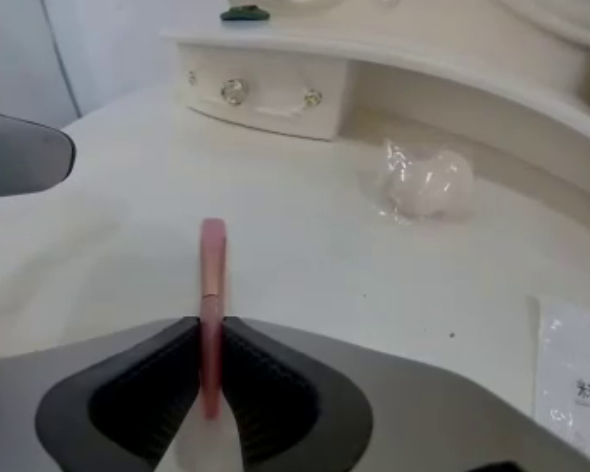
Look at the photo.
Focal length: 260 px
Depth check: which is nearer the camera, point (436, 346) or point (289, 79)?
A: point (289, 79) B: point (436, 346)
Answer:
B
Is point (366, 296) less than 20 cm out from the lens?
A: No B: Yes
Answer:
B
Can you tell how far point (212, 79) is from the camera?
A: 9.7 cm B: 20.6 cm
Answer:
B
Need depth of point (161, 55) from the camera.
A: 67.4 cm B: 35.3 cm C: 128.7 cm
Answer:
B
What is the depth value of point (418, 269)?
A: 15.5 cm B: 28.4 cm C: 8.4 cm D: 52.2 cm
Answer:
A
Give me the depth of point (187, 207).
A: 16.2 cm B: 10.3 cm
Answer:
A
